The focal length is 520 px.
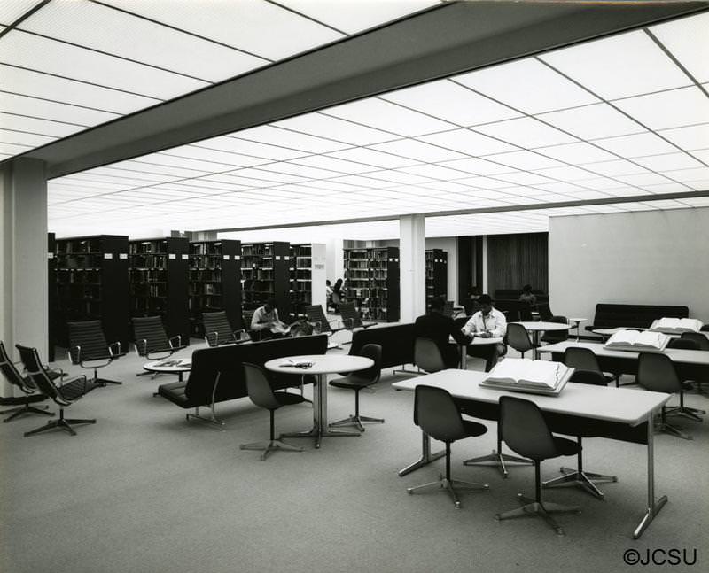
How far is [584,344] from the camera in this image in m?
6.43

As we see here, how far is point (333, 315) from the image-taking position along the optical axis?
59.2 ft

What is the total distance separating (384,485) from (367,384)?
1617mm

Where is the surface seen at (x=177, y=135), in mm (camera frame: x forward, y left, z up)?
(5770, 1957, 1677)

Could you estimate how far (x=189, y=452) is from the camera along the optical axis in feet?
15.7

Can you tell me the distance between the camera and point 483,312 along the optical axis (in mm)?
7508

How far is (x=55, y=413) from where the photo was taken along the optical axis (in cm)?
617

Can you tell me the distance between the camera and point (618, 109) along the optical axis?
14.4 feet

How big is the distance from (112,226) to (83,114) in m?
13.3

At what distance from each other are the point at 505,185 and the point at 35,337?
703 centimetres

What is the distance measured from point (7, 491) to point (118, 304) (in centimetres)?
631

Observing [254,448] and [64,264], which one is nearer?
[254,448]

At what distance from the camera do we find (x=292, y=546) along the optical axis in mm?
3104

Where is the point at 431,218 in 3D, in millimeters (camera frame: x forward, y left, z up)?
(13797, -2029, 1806)

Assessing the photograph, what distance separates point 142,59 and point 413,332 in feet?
17.7

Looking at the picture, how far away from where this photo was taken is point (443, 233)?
1864 cm

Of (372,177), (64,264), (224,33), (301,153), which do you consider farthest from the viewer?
(64,264)

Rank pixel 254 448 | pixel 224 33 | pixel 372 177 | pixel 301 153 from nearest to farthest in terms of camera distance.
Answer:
pixel 224 33 < pixel 254 448 < pixel 301 153 < pixel 372 177

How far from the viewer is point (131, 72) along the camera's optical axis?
3691 millimetres

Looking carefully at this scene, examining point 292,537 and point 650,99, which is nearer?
point 292,537

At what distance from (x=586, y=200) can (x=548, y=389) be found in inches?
294

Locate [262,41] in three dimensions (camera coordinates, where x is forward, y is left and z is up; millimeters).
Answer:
(3252, 572, 1531)

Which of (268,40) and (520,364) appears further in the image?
(520,364)
